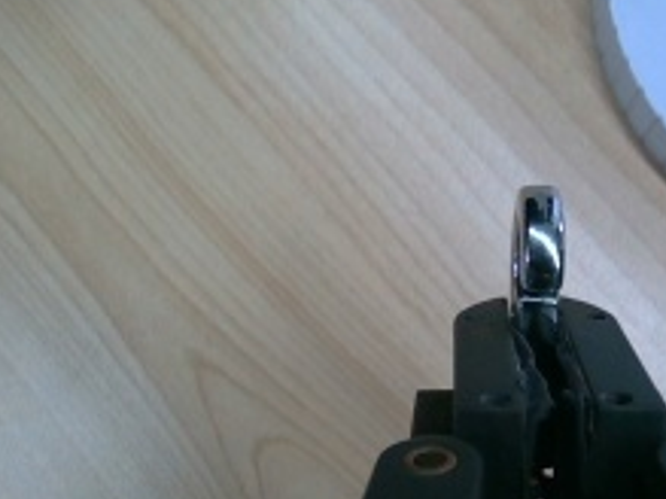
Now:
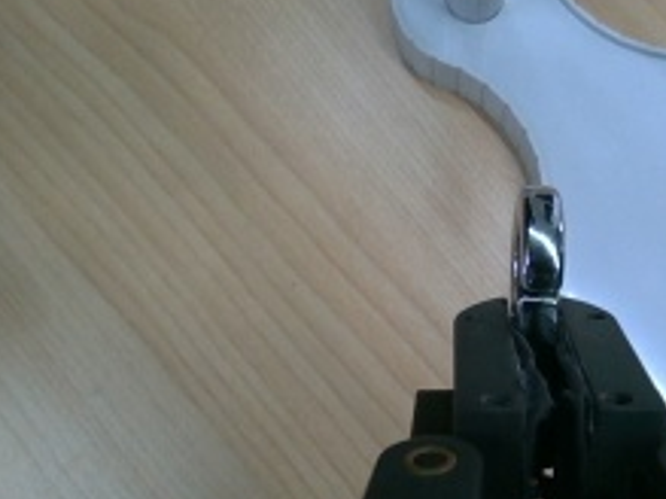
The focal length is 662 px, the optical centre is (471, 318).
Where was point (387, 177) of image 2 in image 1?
out of view
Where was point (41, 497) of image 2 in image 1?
[72, 197]
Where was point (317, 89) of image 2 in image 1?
out of view
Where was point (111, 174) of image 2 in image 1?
out of view
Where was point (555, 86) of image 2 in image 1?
out of view
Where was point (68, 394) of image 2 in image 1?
[99, 93]
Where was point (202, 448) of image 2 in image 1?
[245, 150]
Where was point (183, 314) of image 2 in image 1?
[223, 15]
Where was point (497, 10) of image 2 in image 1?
out of view
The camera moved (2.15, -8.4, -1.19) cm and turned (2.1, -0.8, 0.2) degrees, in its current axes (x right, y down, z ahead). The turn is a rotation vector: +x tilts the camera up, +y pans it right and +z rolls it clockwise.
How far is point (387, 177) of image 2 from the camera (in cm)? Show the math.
Match in image 1: out of view, so can't triangulate
Depth by eye ≈ 22.9 cm
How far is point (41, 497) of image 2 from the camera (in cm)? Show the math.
Match in image 1: (72, 197)
Lens distortion: small
Without the rotation = (72, 197) rotated by (-2.1, 0.8, -0.2) degrees = (86, 224)
Parallax in y = 224 - 497 = -273 px
Pixels from centre = 224 - 318 = -94 px
Depth = (focal length * move down - pixels from centre * move ahead) / parallax = (662 * (-8.4) - (-94) * (-1.19)) / (-273) = (-5560.8 - 111.86) / (-273) = -5672.66 / (-273) = 20.8 cm
